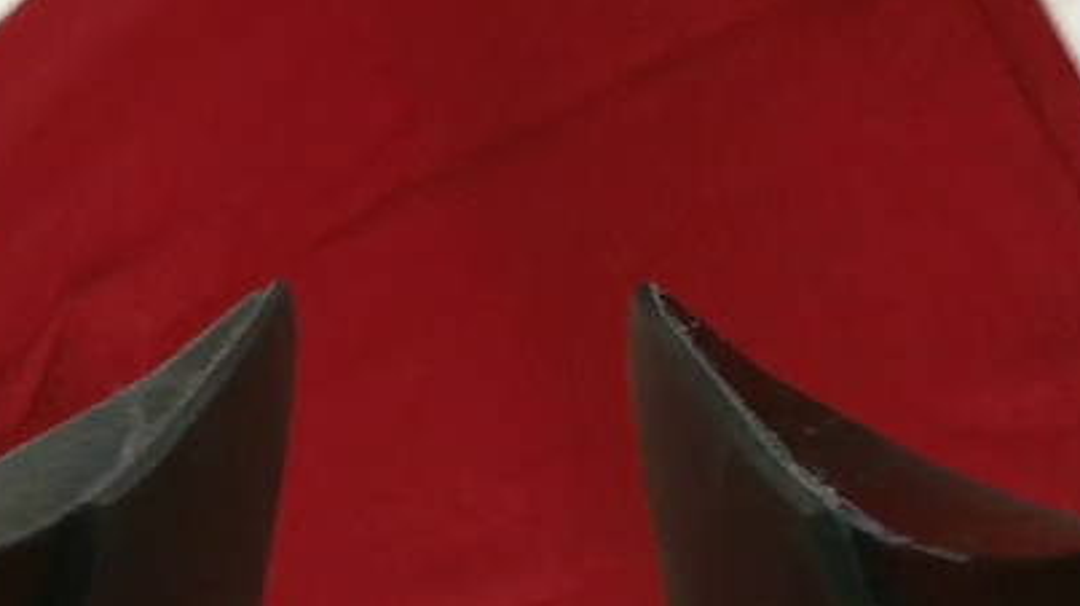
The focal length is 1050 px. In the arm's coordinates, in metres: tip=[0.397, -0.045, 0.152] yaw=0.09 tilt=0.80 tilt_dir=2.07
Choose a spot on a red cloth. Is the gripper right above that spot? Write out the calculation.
Red cloth: pixel (639, 6)
Where the gripper would land: (663, 177)
Offset right in the picture ≈ -0.006 m
Offset up in the picture ≈ 0.045 m
Picture right, in the arm's axes = (cos(yaw), sin(yaw)) = (cos(0.09), sin(0.09)) = (0.996, 0.090)
Picture up, in the arm's axes = (-sin(yaw), cos(yaw)) = (-0.090, 0.996)
Move = offset right * picture right + offset up * picture up = -0.006 * (0.996, 0.090) + 0.045 * (-0.090, 0.996) = (-0.010, 0.044) m
Goal = tip + move = (0.397, -0.045) + (-0.010, 0.044) = (0.387, -0.001) m
Length of the move = sqrt((-0.010)^2 + 0.044^2) = 0.045 m
Lined up (within 0.02 m)? 0.045 >= 0.02, so no
